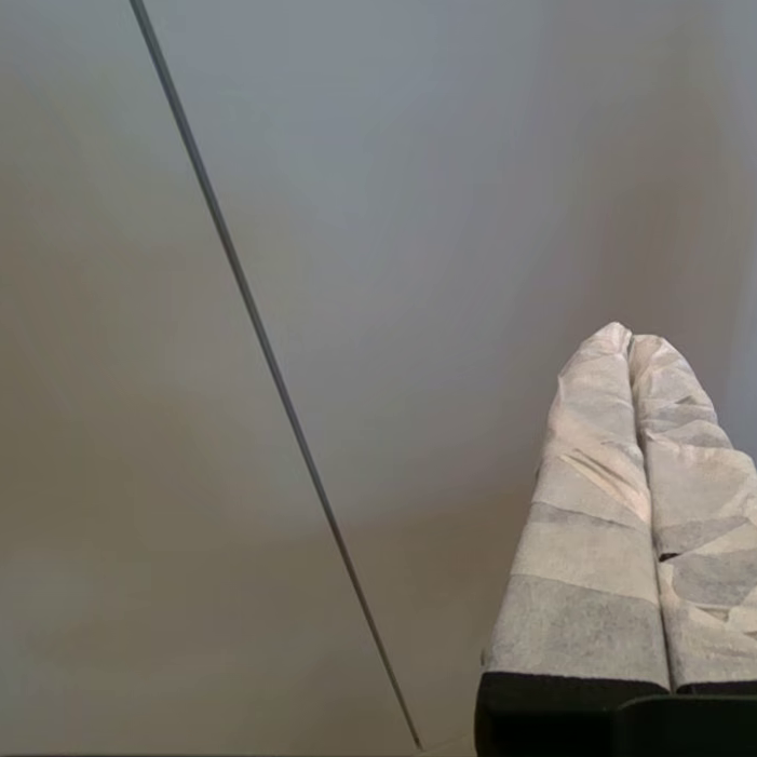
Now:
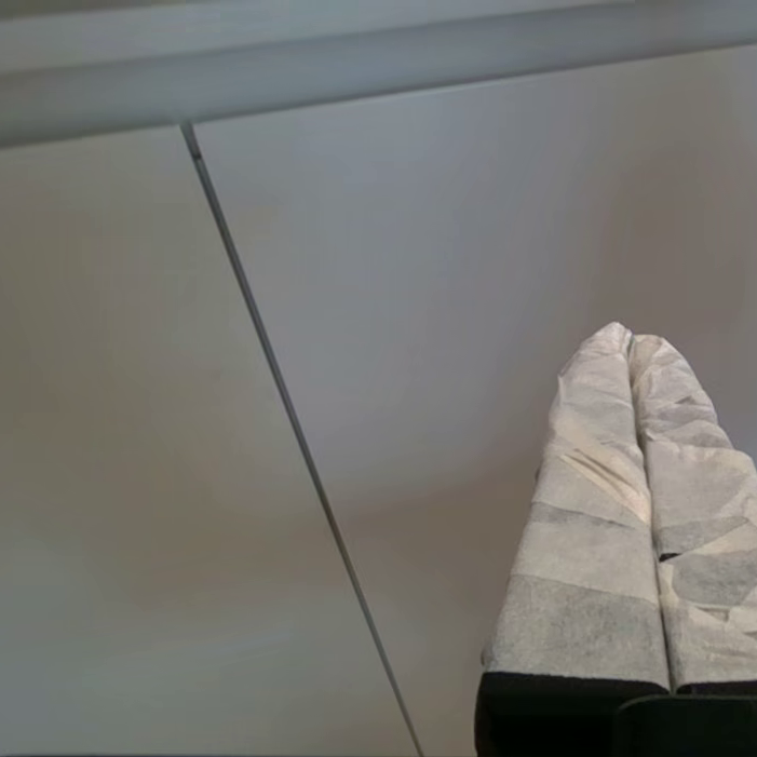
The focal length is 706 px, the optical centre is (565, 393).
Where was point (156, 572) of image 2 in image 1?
out of view
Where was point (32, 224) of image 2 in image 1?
out of view
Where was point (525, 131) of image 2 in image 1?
out of view
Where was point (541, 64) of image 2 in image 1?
out of view
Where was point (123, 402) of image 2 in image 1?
out of view
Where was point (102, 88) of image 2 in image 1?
out of view
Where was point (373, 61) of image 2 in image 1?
out of view
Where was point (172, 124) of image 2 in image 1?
out of view
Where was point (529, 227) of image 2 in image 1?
out of view
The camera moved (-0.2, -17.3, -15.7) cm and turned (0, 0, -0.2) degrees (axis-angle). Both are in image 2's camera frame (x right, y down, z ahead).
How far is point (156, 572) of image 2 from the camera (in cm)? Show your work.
In image 1: out of view, so can't triangulate
Estimated depth ≈ 44.2 cm
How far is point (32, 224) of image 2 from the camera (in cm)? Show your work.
In image 1: out of view, so can't triangulate
Estimated depth ≈ 29.4 cm
